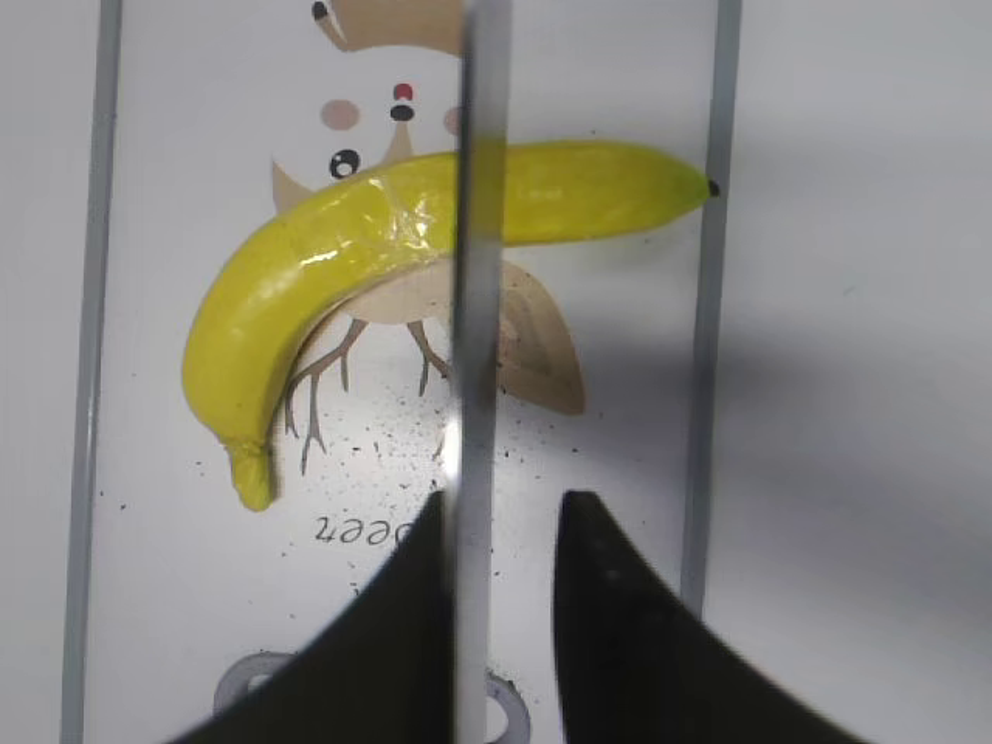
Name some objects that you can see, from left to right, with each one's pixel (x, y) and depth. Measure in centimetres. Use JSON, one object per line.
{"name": "white tray", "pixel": [188, 583], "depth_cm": 27.4}
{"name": "yellow banana", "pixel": [245, 338], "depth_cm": 24.1}

